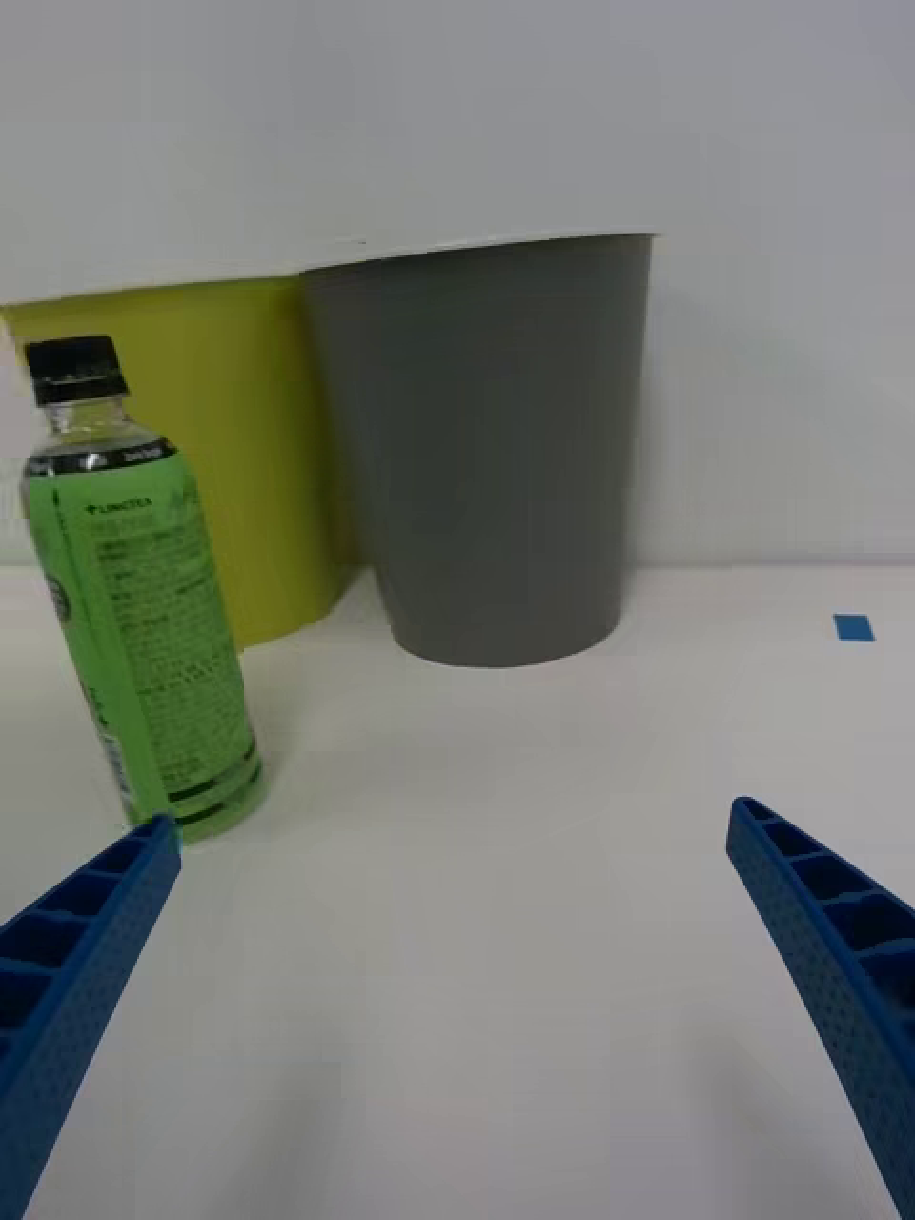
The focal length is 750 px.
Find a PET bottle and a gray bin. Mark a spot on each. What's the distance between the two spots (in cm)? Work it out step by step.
PET bottle: pixel (142, 620), depth ≈ 28.4 cm
Gray bin: pixel (496, 447), depth ≈ 38.5 cm
Offset in the image plane ≈ 16.6 cm
Depth offset = 38.5 - 28.4 = 10.1 cm
Straight-line distance = √(offset in the image plane² + depth offset²) = √(16.6² + 10.1²) = 19.4 cm
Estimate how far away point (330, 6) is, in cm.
46.9
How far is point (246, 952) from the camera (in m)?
0.267
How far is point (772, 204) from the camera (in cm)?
45.8
